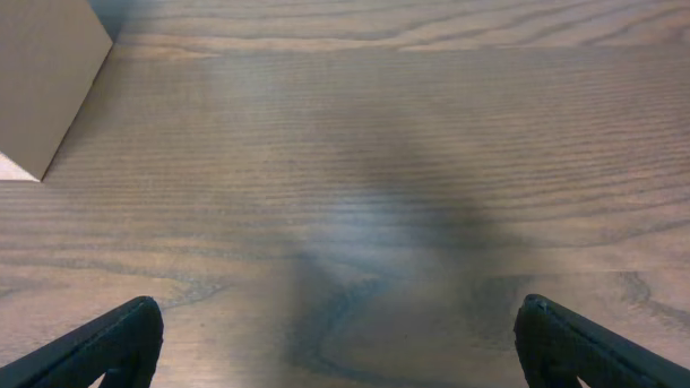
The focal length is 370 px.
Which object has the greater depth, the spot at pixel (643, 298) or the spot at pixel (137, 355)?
The spot at pixel (643, 298).
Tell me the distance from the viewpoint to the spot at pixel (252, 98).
256 millimetres.
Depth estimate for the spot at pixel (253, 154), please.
232 millimetres.
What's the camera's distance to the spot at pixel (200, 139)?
238 millimetres.
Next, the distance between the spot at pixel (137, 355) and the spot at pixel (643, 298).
226 millimetres.
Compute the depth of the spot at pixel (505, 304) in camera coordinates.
187 millimetres.
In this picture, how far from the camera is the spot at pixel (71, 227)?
205 millimetres.
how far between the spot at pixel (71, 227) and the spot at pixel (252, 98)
136 millimetres.
